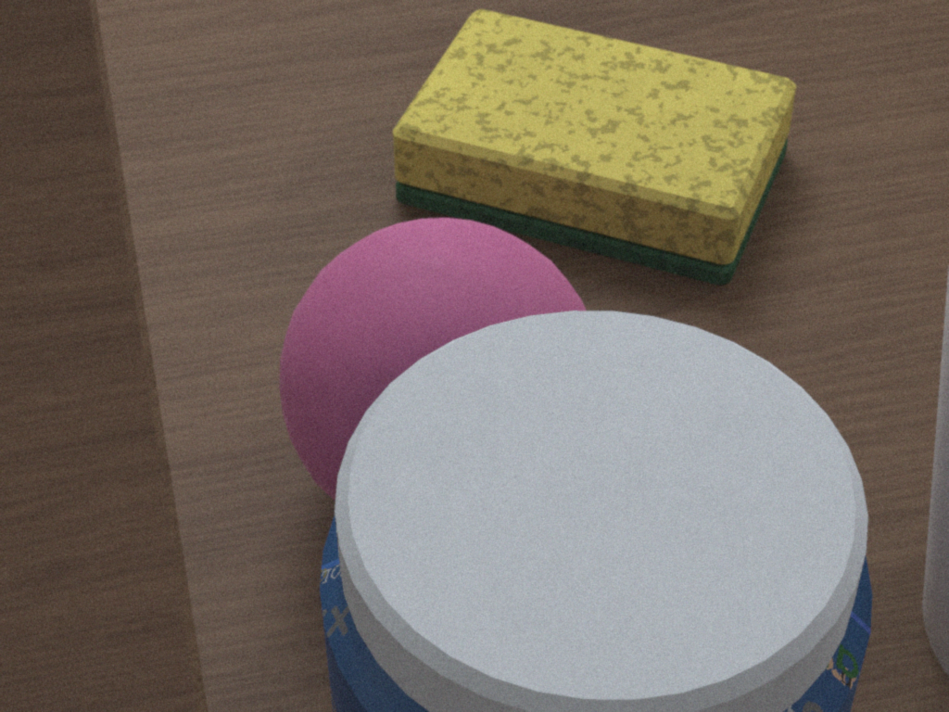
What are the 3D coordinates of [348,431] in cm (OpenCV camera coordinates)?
(-2.4, 1.5, 35.1)

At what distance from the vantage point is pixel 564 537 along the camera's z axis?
255mm

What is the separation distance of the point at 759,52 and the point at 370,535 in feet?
0.97

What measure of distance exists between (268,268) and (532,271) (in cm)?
11.0

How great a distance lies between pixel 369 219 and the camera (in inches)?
18.26

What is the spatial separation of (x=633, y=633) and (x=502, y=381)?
1.95 inches

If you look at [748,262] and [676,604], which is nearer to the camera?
[676,604]

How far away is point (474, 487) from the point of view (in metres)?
0.26

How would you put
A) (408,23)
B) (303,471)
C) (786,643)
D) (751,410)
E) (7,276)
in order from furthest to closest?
(7,276) > (408,23) > (303,471) > (751,410) > (786,643)

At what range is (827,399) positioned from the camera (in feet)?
1.38

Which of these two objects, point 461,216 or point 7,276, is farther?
point 7,276

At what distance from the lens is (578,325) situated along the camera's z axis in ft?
0.93

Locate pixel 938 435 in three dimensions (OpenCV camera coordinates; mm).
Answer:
(86, 15, 337)

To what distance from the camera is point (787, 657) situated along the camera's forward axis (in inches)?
9.53

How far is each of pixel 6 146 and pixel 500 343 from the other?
1.37 meters

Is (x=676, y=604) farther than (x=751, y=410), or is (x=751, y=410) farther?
(x=751, y=410)

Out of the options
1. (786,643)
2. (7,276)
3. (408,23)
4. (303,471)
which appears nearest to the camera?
(786,643)

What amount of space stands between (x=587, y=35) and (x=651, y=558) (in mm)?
251

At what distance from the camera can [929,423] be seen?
414 mm

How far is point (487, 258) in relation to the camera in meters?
0.36

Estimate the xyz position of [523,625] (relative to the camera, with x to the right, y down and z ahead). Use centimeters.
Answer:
(0.7, 3.6, 24.5)

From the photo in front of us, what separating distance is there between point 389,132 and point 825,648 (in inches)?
10.57

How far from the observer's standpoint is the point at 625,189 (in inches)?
17.16
